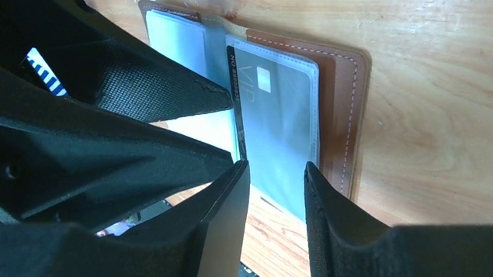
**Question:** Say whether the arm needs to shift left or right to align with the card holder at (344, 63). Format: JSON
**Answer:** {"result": "right"}

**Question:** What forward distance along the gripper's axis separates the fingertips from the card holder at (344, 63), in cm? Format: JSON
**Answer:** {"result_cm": 2.1}

